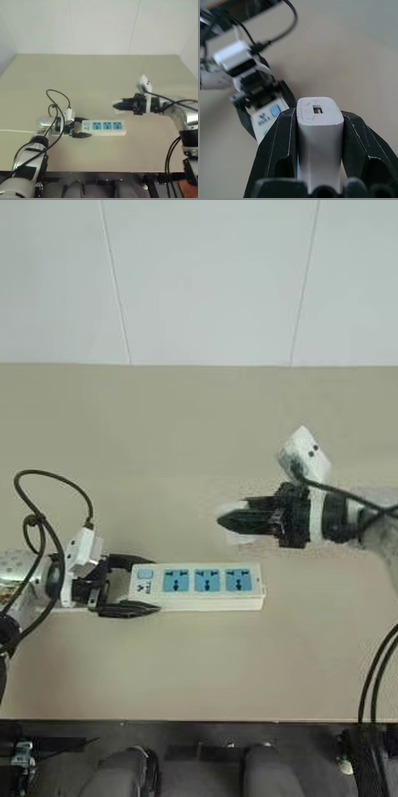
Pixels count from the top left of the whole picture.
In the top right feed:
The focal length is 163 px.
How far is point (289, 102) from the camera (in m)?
0.24
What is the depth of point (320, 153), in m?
0.08
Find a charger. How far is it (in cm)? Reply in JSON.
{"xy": [319, 123], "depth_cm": 7.3}
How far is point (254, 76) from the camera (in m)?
0.24
